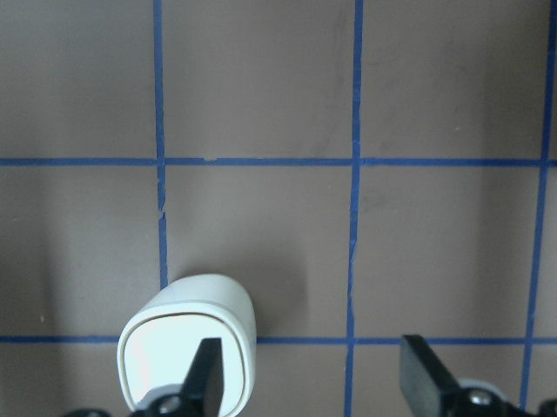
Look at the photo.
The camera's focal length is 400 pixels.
distance camera the spot at pixel (368, 200)
Answer in a sentence.
Measured from the camera, the spot at pixel (368, 200) is 50.4 centimetres away.
What is the distance between the camera and the spot at pixel (399, 394)? Answer in a sentence.
The range from the camera to the spot at pixel (399, 394) is 53.9 centimetres.
Distance between the spot at pixel (291, 69) and the spot at pixel (140, 186) please
Answer in a sentence.
Between the spot at pixel (291, 69) and the spot at pixel (140, 186), the distance is 23.5 centimetres.
please estimate depth for the spot at pixel (291, 69)
Answer in a sentence.
In camera coordinates, the spot at pixel (291, 69) has a depth of 48.2 centimetres.
how much deeper in the frame is the spot at pixel (152, 270) than the spot at pixel (175, 403)
Answer in a sentence.
The front-to-back separation from the spot at pixel (175, 403) back to the spot at pixel (152, 270) is 41.2 centimetres.
need distance the spot at pixel (399, 394) to the spot at pixel (368, 200)
Answer in a sentence.
The spot at pixel (368, 200) lies at a distance from the spot at pixel (399, 394) of about 26.8 centimetres.
What's the camera's distance to the spot at pixel (531, 266)? Answer in a sentence.
Seen from the camera, the spot at pixel (531, 266) lies at a depth of 51.5 centimetres.
Compute the depth of the spot at pixel (140, 186) in camera coordinates. Answer in a sentence.
The range from the camera to the spot at pixel (140, 186) is 50.2 centimetres.
